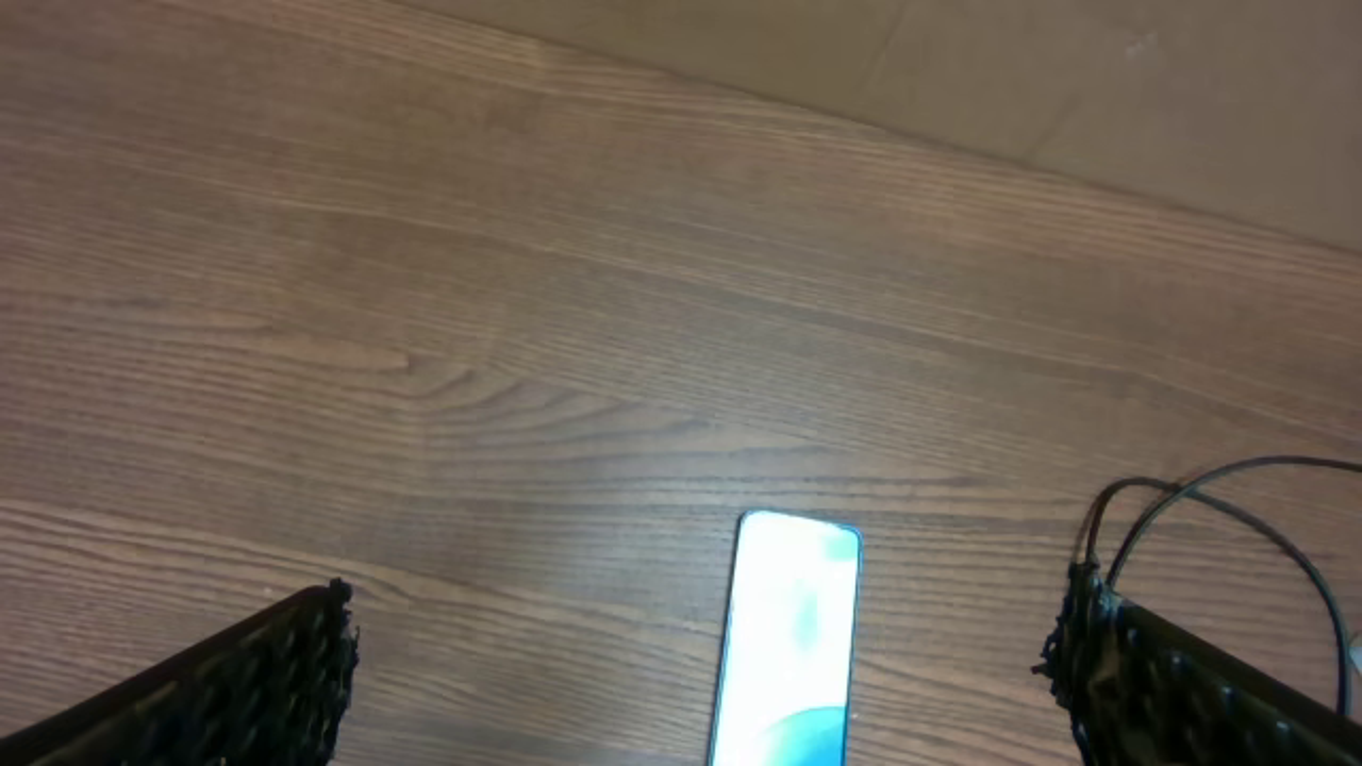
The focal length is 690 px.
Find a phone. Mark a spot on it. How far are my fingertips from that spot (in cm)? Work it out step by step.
Where the fingertips would meet: pixel (676, 629), depth ≈ 9.5 cm
Phone: pixel (782, 701), depth ≈ 38.9 cm
Ahead = object depth - fingertip depth = 38.9 - 9.5 = 29.4 cm
Right of the fingertips ≈ 5.7 cm
Down from the fingertips ≈ 14.5 cm
Total distance = √(ahead² + right² + down²) = √(29.4² + 5.7² + 14.5²) = 33.3 cm
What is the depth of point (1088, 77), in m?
0.45
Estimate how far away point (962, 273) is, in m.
0.50
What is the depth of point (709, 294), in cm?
46.4
